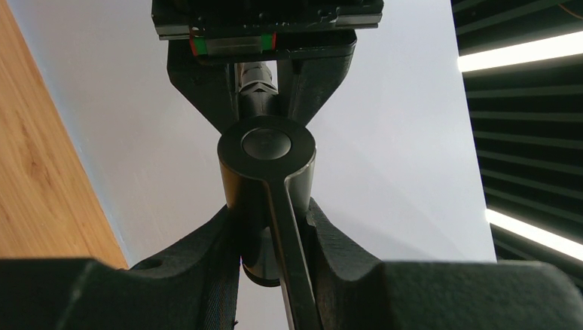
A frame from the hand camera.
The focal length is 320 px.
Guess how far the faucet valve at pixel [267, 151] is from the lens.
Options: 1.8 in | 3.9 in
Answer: 3.9 in
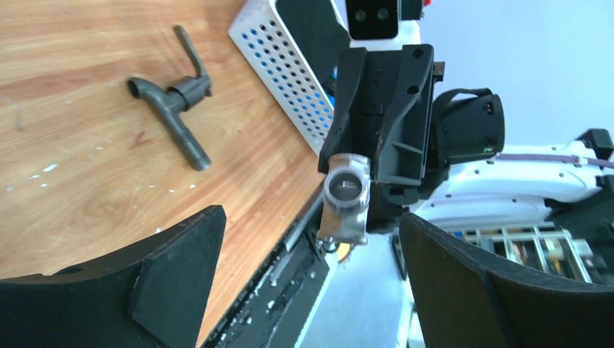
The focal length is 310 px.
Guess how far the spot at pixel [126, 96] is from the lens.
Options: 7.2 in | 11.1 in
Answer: 11.1 in
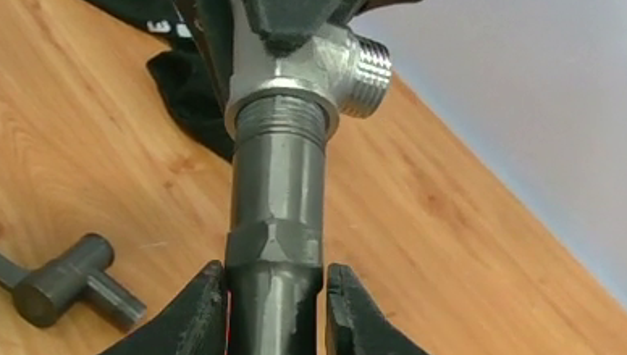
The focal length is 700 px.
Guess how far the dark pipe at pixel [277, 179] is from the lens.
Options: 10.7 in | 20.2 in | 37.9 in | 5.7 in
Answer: 5.7 in
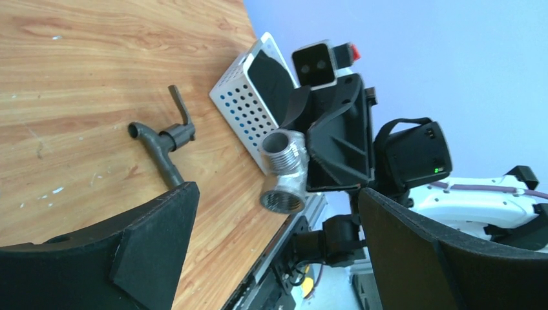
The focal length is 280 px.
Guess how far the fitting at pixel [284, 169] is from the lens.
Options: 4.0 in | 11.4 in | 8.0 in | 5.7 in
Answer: 5.7 in
